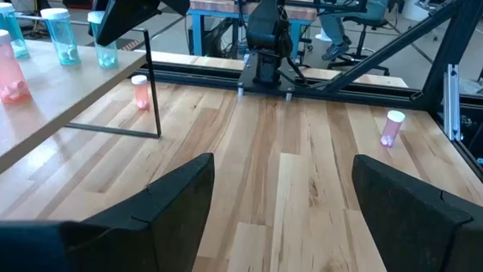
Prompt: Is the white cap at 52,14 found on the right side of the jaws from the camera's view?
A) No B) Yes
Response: A

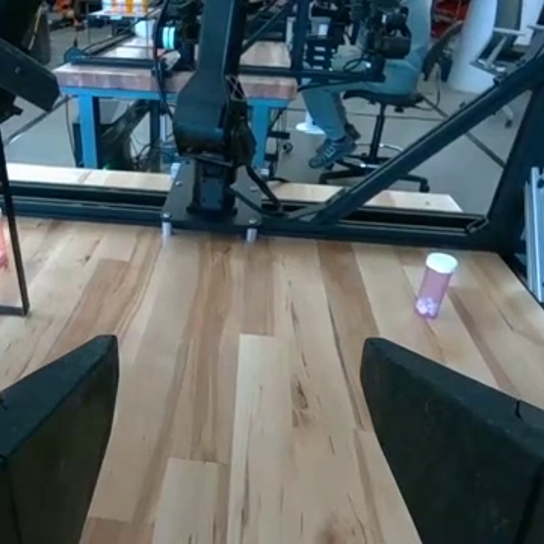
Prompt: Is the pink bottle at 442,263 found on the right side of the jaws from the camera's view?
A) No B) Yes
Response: B

